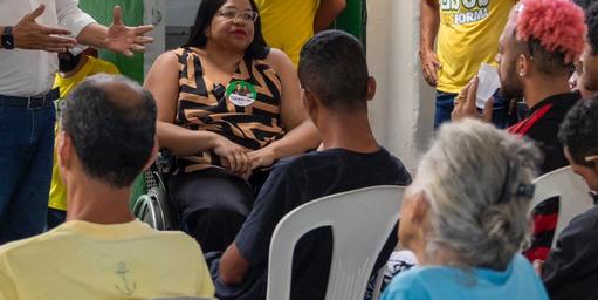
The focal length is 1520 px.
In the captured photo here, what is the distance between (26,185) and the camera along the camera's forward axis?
203 inches

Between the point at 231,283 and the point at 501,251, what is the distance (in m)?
1.34

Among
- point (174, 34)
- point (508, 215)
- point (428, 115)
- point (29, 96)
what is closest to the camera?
point (508, 215)

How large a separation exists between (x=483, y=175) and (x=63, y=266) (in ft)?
2.56

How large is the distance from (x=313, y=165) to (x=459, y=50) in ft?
10.3

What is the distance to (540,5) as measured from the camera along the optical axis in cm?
470

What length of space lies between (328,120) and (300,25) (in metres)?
3.30

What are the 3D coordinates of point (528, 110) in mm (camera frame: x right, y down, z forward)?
(710, -123, 4795)

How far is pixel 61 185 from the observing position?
19.2 ft

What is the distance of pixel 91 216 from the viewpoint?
289 centimetres

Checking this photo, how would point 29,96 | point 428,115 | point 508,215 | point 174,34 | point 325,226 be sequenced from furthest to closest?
point 174,34 > point 428,115 > point 29,96 > point 325,226 > point 508,215

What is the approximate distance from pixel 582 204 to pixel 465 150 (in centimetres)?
174

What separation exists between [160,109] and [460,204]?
2.71 meters

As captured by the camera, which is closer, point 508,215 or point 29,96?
point 508,215

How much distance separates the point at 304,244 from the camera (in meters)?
3.87

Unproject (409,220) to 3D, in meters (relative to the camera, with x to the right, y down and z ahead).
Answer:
(0.20, 0.13, 2.84)

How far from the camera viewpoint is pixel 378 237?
3.96 metres

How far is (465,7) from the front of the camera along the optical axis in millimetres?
7042

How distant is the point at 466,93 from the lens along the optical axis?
5698mm

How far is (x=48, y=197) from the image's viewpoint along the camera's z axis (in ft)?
17.4

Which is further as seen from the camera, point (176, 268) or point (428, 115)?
point (428, 115)

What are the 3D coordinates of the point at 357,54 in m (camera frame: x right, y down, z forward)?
(0.16, -0.27, 4.27)

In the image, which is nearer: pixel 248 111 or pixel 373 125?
pixel 248 111
